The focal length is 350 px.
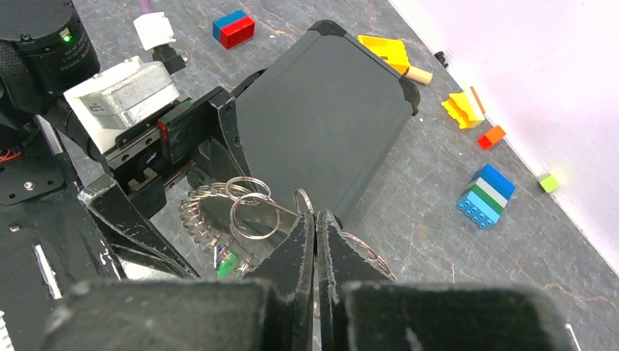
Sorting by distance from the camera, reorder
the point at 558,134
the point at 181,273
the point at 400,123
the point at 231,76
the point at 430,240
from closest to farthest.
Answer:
the point at 181,273
the point at 400,123
the point at 430,240
the point at 231,76
the point at 558,134

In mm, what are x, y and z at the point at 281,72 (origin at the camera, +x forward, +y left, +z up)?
(491, 38, 143)

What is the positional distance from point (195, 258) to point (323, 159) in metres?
0.211

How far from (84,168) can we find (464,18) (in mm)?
727

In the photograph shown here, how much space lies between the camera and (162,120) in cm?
25.4

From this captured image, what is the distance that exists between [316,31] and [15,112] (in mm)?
393

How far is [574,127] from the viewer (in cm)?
61.6

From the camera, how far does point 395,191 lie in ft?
1.919

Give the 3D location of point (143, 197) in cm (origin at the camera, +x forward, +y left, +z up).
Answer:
(28.3, 13.2, -1.8)

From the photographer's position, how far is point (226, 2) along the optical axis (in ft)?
2.208

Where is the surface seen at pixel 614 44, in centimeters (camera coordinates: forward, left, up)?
(52.8, -47.4, 20.4)

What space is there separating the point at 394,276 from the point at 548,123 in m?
0.432

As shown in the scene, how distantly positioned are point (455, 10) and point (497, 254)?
494 mm

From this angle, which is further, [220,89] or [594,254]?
[594,254]

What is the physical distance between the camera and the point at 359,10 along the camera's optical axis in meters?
0.761

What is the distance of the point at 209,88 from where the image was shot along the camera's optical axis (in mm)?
581

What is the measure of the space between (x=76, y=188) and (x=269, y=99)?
275 mm

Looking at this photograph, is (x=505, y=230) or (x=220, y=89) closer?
(x=220, y=89)

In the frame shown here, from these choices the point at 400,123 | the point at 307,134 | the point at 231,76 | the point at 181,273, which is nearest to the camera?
the point at 181,273

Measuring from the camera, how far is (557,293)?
57.7cm

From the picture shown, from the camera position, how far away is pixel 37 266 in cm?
41.3

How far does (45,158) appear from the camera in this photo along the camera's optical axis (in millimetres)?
459
